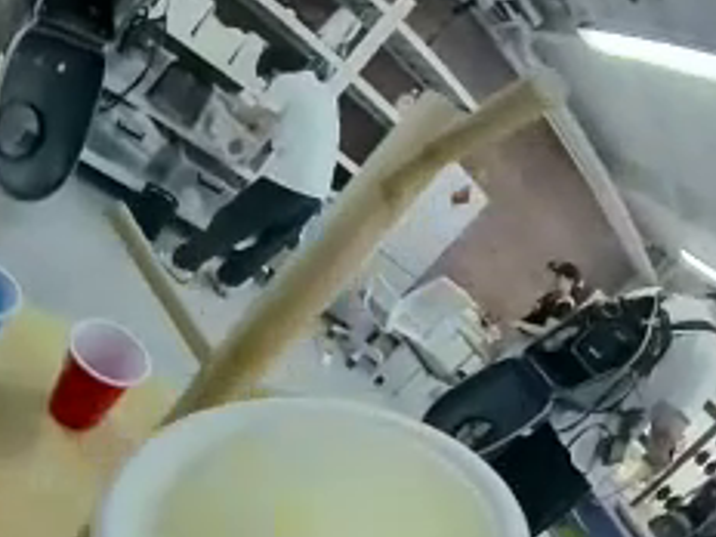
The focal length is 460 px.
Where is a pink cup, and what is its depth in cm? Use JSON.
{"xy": [94, 374], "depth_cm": 34.6}
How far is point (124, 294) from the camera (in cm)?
206.5
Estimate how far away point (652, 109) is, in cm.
298.1
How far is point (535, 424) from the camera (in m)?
1.333
